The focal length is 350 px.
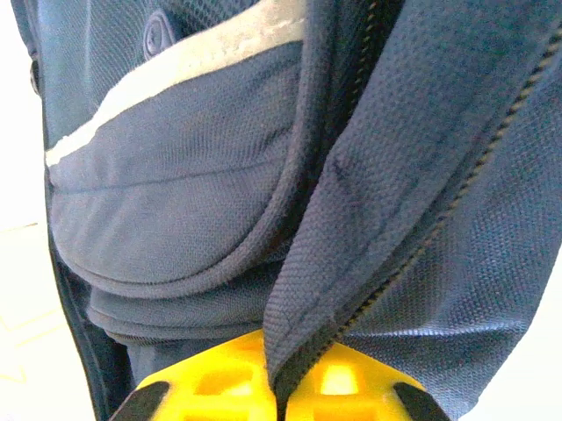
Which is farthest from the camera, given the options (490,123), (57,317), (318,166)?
(57,317)

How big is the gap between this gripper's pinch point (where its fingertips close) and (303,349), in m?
0.028

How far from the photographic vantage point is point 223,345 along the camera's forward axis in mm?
79

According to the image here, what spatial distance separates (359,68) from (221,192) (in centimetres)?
4.9

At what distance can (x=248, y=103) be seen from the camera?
3.54 inches

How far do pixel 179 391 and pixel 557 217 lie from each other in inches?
3.76

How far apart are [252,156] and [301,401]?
2.30 inches

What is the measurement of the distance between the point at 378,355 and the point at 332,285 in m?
0.049

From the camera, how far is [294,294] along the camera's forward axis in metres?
0.069

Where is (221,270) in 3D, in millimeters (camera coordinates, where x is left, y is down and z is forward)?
(17, 16, 98)

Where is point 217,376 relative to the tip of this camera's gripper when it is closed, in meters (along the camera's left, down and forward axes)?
(0.014, -0.002, -0.022)

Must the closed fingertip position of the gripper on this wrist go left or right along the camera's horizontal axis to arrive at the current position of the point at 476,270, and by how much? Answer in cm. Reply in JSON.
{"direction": "right", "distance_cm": 5.0}

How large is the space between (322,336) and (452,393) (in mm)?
64

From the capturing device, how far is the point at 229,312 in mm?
104

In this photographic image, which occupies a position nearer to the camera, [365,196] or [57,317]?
[365,196]

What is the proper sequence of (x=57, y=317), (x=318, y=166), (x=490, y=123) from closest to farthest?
(x=490, y=123), (x=318, y=166), (x=57, y=317)

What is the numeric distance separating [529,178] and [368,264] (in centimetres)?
5.1

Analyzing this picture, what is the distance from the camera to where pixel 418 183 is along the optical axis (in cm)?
5.8

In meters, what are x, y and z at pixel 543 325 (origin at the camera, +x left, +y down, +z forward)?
(-0.092, 0.040, 0.120)

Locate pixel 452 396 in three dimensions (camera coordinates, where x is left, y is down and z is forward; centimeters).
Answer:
(-5.1, 5.4, 10.2)

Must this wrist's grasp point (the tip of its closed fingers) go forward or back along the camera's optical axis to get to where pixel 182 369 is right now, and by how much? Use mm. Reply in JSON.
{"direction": "back", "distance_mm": 25}

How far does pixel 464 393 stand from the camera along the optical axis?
102 millimetres

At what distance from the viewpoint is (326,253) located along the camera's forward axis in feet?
0.214

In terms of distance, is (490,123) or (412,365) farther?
(412,365)

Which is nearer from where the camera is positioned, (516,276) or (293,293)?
(293,293)

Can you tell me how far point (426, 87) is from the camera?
0.055m

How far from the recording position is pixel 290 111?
84 millimetres
